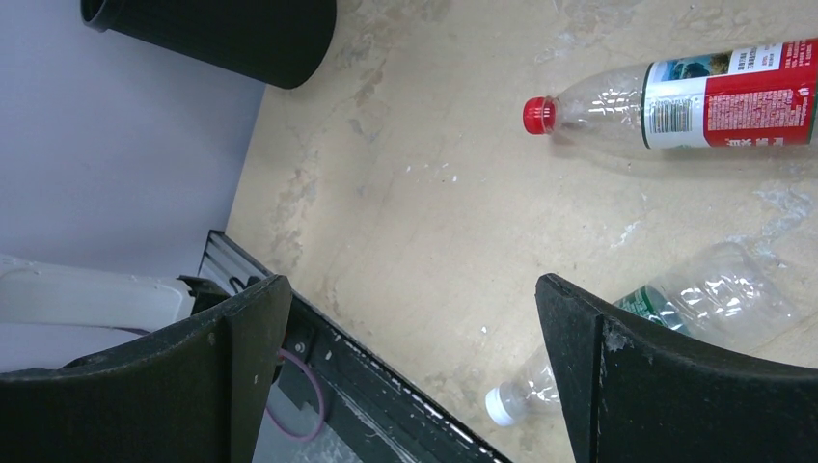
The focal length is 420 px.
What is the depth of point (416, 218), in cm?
49.1
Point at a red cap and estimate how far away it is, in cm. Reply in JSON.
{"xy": [537, 110], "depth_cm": 35.5}
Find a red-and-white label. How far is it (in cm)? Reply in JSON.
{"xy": [731, 98], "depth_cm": 25.5}
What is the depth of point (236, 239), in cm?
76.5
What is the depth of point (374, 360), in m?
0.511
